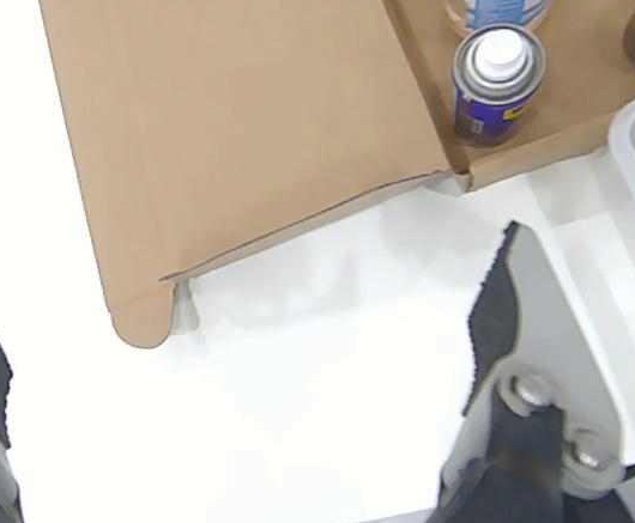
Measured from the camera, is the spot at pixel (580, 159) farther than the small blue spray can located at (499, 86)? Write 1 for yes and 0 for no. 1
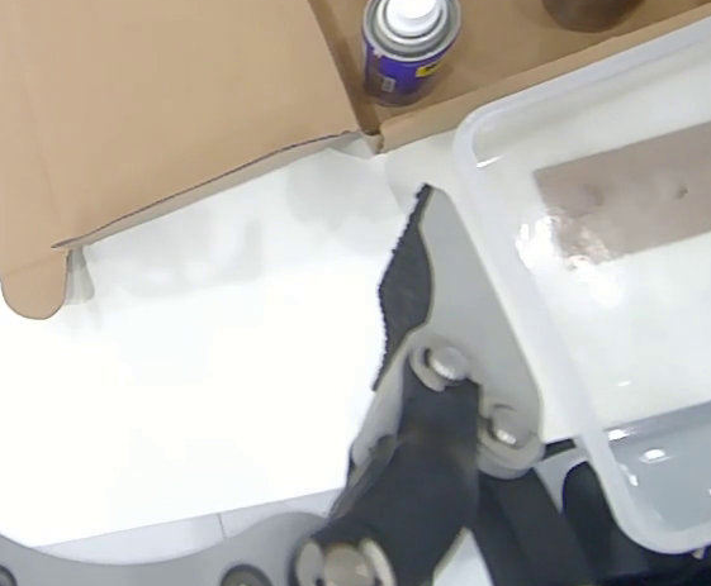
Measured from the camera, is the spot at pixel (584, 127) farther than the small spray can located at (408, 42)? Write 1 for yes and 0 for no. 1
